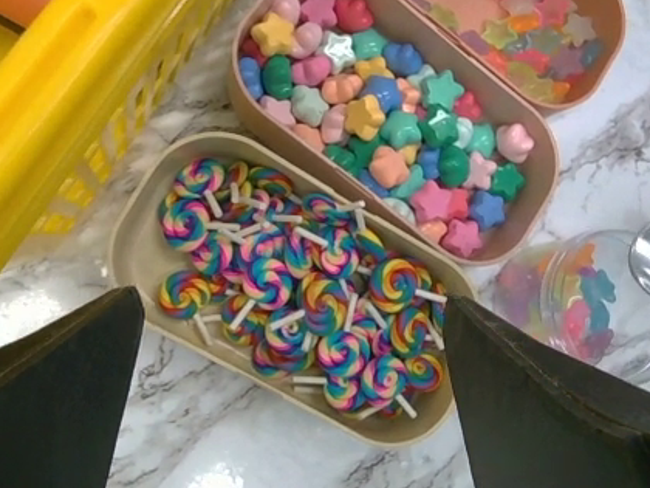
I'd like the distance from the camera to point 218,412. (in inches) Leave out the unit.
12.6
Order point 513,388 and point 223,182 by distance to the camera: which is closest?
point 513,388
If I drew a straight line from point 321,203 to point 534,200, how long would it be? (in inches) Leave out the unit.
5.0
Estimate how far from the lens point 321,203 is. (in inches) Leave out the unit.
12.1
